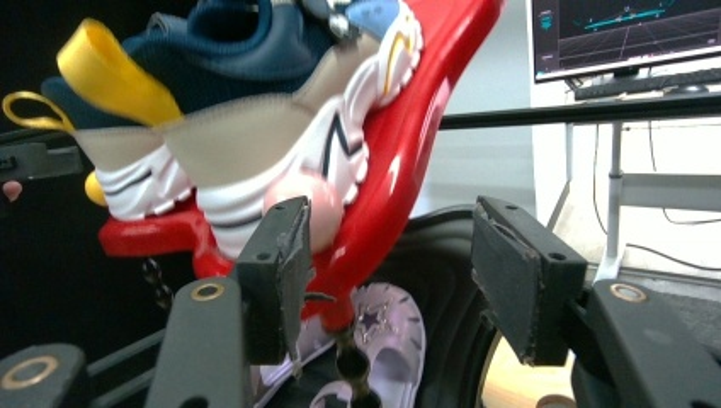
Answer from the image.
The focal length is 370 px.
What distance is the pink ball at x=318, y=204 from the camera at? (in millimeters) 144
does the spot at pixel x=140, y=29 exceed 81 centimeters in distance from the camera yes
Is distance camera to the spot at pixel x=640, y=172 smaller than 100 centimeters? no
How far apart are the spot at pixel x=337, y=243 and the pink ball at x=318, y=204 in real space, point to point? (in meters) 0.020
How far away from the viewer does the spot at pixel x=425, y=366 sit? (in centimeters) 30.6
